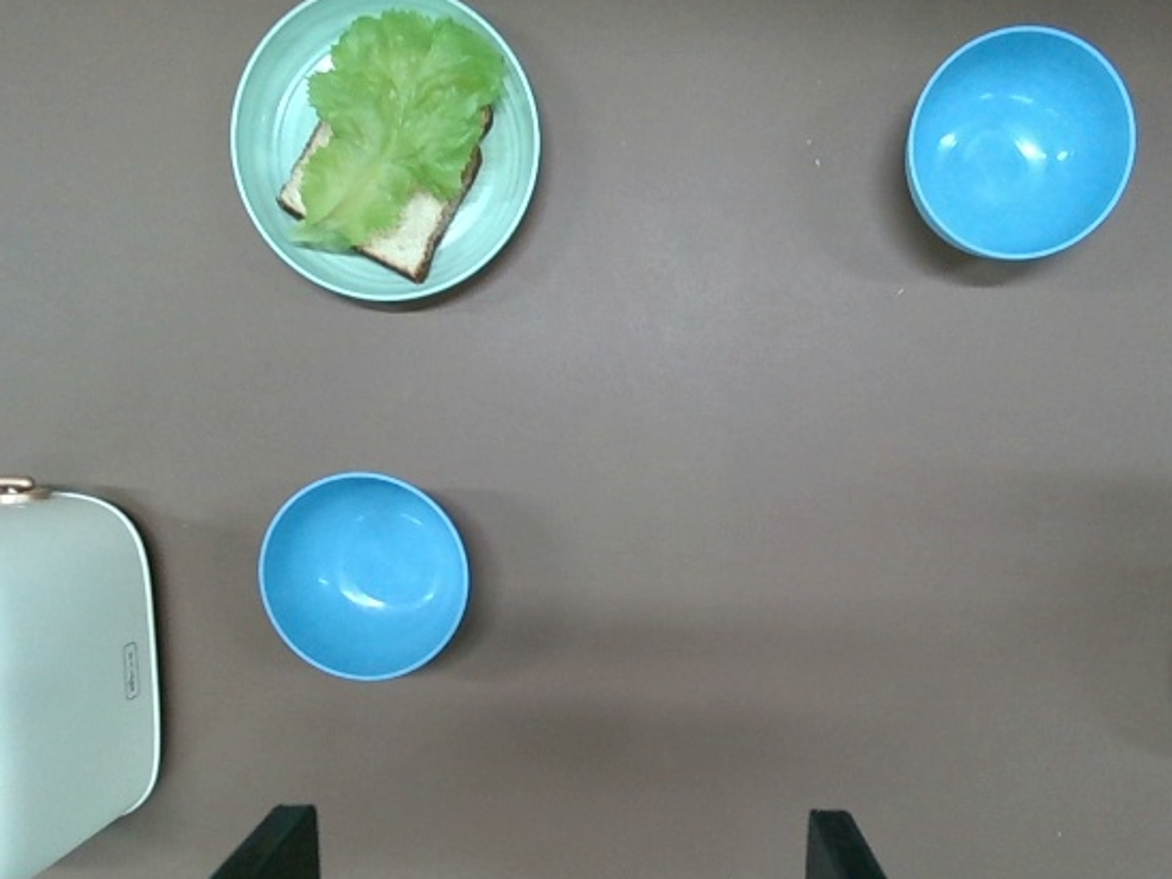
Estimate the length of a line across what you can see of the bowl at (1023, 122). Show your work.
Physical size ≈ 13.1 cm
Edges: (908, 142), (1134, 142)
Apparent size = 1134 − 908 = 226 px
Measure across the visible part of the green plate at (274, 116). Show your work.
Physical size ≈ 19.9 cm
Edges: (231, 148), (539, 148)
Apparent size = 539 − 231 = 308 px
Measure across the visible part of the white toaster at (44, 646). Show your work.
Physical size ≈ 24.0 cm
Edges: (44, 489), (44, 869)
Apparent size = 869 − 489 = 380 px
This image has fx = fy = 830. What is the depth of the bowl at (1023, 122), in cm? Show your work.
Depth = focal length × physical size / apparent size = 830 × 13.1 / 226 = 48.1 cm
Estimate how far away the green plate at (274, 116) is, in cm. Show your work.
Depth = focal length × physical size / apparent size = 830 × 19.9 / 308 = 53.6 cm
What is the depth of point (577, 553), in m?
0.576
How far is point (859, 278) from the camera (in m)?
0.551
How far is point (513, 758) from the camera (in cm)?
59.2
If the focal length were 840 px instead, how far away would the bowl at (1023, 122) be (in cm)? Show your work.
Depth = focal length × physical size / apparent size = 840 × 13.1 / 226 = 48.7 cm
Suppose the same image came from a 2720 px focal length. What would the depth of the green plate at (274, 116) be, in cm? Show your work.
Depth = focal length × physical size / apparent size = 2720 × 19.9 / 308 = 175.7 cm
